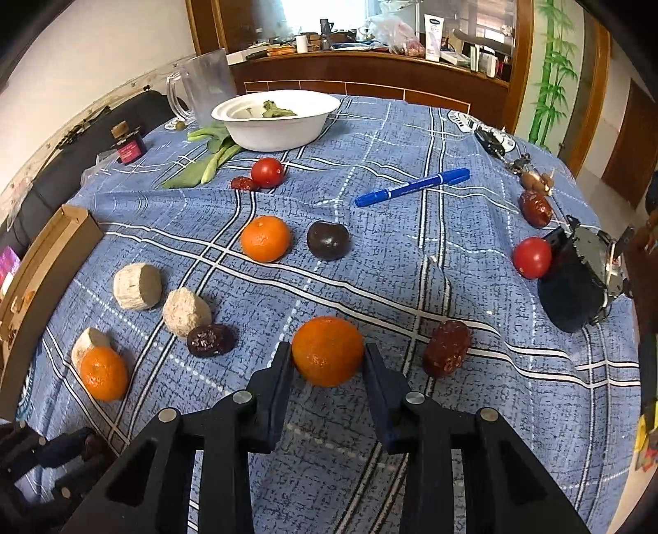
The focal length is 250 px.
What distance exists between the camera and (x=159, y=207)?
22.3cm

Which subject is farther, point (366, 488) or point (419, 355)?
point (419, 355)

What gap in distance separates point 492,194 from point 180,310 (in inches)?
10.78

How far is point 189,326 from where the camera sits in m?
0.128

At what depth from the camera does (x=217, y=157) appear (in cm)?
25.7

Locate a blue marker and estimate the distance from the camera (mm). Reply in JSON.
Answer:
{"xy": [411, 187], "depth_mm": 200}

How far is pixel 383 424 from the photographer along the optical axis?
71 millimetres

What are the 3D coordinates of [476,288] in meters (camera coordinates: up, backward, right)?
(-0.004, -0.141, 0.096)

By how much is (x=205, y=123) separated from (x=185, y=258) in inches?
11.76

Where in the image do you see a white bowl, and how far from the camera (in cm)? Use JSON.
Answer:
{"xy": [272, 123], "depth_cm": 21.0}

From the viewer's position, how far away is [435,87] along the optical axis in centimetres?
51.4

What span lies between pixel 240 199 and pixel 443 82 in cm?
71.3

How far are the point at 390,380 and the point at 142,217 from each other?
11.08 inches

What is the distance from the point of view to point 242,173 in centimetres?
23.9

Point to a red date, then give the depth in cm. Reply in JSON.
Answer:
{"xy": [447, 348], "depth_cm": 10.8}

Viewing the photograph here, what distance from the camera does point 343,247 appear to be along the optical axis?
0.156m

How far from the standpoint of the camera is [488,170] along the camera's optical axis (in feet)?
0.717

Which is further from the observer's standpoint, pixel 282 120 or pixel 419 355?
pixel 282 120

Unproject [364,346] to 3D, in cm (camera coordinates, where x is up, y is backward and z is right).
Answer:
(-2.9, -11.3, 1.8)

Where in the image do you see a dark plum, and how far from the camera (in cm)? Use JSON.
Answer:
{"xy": [328, 240], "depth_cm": 15.4}

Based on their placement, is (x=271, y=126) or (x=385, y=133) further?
(x=385, y=133)

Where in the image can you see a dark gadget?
(576, 279)

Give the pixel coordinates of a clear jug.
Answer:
(202, 86)
